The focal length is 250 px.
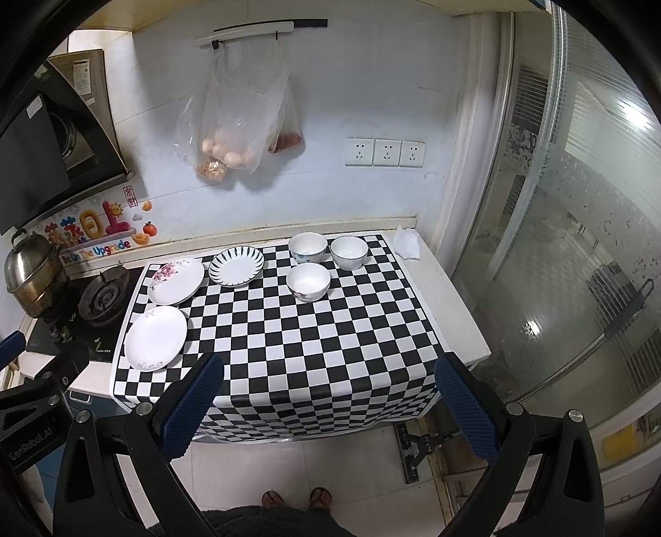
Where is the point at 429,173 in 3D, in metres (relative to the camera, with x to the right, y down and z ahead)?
(0.345, -0.366, 0.769)

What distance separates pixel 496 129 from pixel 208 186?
85.4cm

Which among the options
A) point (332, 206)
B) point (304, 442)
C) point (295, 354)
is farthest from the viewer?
point (304, 442)

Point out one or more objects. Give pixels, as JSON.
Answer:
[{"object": "glass door", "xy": [578, 248]}]

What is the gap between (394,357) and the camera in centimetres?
54.7

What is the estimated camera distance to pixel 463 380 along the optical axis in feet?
0.28

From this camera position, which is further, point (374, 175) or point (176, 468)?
point (176, 468)

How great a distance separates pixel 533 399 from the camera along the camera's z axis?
44.8 cm

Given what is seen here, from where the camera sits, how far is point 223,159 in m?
0.57

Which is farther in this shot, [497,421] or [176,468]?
[176,468]

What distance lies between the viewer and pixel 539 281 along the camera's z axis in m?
0.48

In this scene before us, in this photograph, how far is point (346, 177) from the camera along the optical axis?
749 mm

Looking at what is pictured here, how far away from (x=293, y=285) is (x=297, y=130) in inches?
16.55

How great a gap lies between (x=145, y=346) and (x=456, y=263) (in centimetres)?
99.6

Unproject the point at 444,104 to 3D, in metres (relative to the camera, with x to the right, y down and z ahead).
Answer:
(0.355, -0.540, 0.586)

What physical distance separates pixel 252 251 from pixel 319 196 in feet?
0.91

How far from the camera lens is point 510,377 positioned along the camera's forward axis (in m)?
0.57

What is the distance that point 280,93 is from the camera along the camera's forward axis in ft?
1.51
